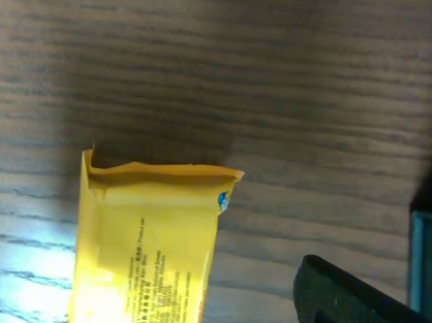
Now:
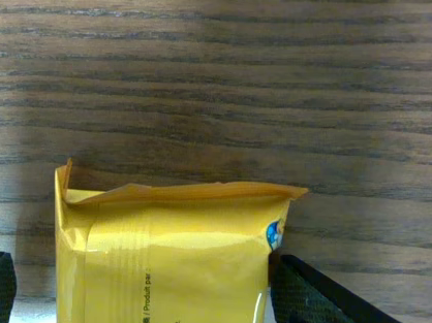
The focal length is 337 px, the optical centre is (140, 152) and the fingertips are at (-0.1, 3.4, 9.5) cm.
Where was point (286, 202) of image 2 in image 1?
[232, 182]
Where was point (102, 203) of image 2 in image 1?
[114, 175]
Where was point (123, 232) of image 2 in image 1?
[127, 193]
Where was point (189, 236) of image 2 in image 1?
[170, 198]
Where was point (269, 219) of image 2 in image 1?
[220, 190]
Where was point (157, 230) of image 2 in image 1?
[150, 193]
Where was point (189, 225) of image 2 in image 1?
[170, 191]
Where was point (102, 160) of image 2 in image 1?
[114, 150]
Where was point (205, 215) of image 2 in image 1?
[180, 186]
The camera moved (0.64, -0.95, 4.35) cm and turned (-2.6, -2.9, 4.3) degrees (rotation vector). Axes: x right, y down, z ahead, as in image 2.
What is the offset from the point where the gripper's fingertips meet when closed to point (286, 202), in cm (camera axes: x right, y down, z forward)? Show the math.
In image 1: (232, 182)
Lens distortion: small
With the camera's turn undone = (232, 182) rotated by (2.6, 2.9, -4.3) degrees = (252, 159)
Shift in y = 159 - 202 = -43 px
Pixels from centre = 159 - 152 = 7 px
Depth = (focal length * move down - pixels from centre * move ahead) / shift = (337 * (-0.95) - 7 * 4.35) / (-43) = (-320.15 - 30.45) / (-43) = -350.6 / (-43) = 8.2 cm
Right of the camera = (x - centre x) * depth / focal length = (286 - 140) * 8.2 / 337 = 3.6 cm
Down from the camera = (y - centre y) * depth / focal length = (202 - 152) * 8.2 / 337 = 1.2 cm
From the fingertips = (right, down, depth) - fingertips = (3.6, 1.2, 8.2) - (-0.1, 3.4, 9.5) = (3.7, -2.2, -1.3) cm
Would closing now pinch that exact spot? no
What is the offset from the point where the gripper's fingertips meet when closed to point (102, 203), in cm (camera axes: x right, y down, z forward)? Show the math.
In image 1: (114, 175)
Lens distortion: small
With the camera's turn undone = (114, 175) rotated by (2.6, 2.9, -4.3) degrees = (132, 161)
Shift in y = 161 - 203 = -42 px
Pixels from centre = 161 - 152 = 9 px
Depth = (focal length * move down - pixels from centre * move ahead) / shift = (337 * (-0.95) - 9 * 4.35) / (-42) = (-320.15 - 39.15) / (-42) = -359.3 / (-42) = 8.6 cm
Right of the camera = (x - centre x) * depth / focal length = (102 - 140) * 8.6 / 337 = -1.0 cm
Down from the camera = (y - centre y) * depth / focal length = (203 - 152) * 8.6 / 337 = 1.3 cm
From the fingertips = (right, down, depth) - fingertips = (-1.0, 1.3, 8.6) - (-0.1, 3.4, 9.5) = (-0.9, -2.1, -0.9) cm
Would closing now pinch that exact spot? no
